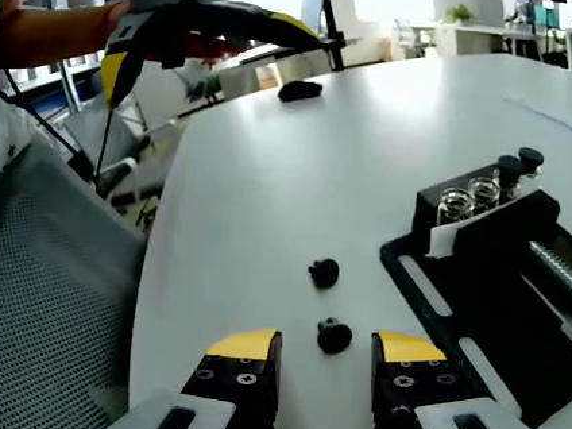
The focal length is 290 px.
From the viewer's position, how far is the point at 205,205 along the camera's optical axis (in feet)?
0.974

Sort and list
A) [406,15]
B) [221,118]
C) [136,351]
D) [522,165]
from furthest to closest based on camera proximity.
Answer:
[406,15] > [221,118] > [136,351] > [522,165]

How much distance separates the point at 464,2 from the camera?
3529 millimetres

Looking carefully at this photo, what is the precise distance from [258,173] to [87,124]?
1.511 m

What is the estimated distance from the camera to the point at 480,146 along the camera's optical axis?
0.262 m

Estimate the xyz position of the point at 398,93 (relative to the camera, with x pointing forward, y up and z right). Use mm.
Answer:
(463, 222, 204)

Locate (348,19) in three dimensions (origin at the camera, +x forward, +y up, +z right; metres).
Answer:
(3.790, 3.172, 0.942)

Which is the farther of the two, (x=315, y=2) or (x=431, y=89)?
(x=315, y=2)

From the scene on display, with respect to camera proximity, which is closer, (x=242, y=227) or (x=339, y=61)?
(x=242, y=227)

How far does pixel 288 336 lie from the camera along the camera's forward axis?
157 mm

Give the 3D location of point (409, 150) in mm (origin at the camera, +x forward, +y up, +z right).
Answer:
(290, 71, 136)

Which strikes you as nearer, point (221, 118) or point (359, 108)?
point (359, 108)

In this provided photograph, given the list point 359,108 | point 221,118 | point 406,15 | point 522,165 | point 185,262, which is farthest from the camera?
point 406,15

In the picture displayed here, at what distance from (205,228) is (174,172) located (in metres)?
0.182

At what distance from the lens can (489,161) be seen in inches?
9.38

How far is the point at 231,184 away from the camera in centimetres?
32.2

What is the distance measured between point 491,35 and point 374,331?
4403 mm

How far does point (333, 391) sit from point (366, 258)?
94 mm

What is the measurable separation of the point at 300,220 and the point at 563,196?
248mm

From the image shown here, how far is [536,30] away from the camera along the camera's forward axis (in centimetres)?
206.0

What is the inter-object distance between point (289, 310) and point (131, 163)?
4.092 ft

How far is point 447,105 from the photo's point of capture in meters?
0.378

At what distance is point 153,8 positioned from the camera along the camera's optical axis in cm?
18.7
